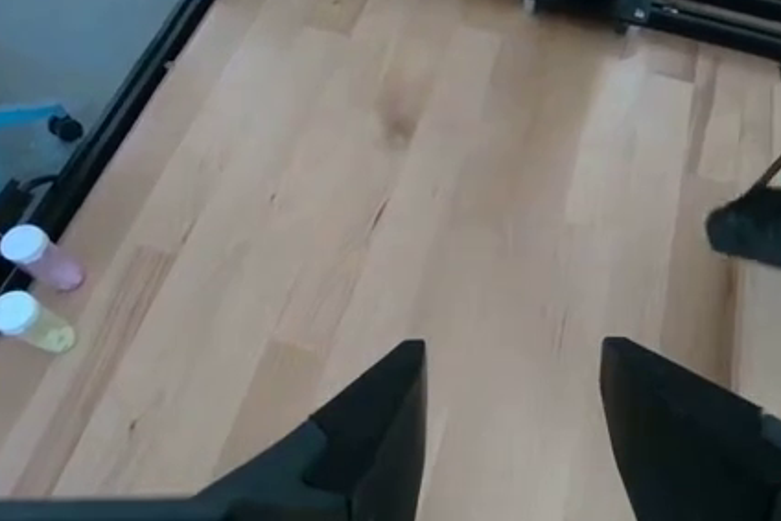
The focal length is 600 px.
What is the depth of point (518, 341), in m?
0.448
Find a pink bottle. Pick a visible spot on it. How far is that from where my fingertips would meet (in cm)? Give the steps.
Where the fingertips would meet: pixel (517, 359), depth: about 10.9 cm
Pink bottle: pixel (30, 249), depth: about 39.3 cm
Forward = object depth - fingertip depth = 39.3 - 10.9 = 28.4 cm
Right of the fingertips: about -29.8 cm
Down from the fingertips: about -2.4 cm
Total distance = sqrt(forward^2 + right^2 + down^2) = sqrt(28.4^2 + (-29.8)^2 + (-2.4)^2) = 41.2 cm
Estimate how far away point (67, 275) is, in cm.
43.4
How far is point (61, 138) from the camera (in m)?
1.455
